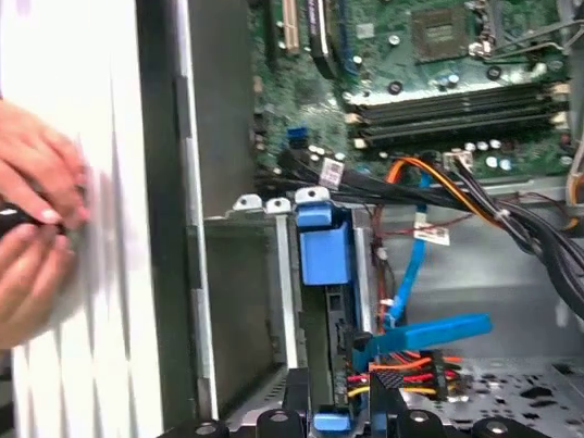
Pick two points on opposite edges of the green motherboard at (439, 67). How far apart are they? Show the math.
True span ≈ 24.7 cm
Edges: (253, 67), (568, 67)
Span in pixels = 568 − 253 = 315 px
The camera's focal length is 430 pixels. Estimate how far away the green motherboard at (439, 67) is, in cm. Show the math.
Depth = focal length × true span / span in pixels = 430 × 24.7 / 315 = 33.7 cm
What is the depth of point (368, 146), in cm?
33.5
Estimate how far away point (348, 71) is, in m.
0.343
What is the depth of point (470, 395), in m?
0.294
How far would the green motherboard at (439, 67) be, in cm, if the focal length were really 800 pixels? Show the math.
Depth = focal length × true span / span in pixels = 800 × 24.7 / 315 = 62.7 cm
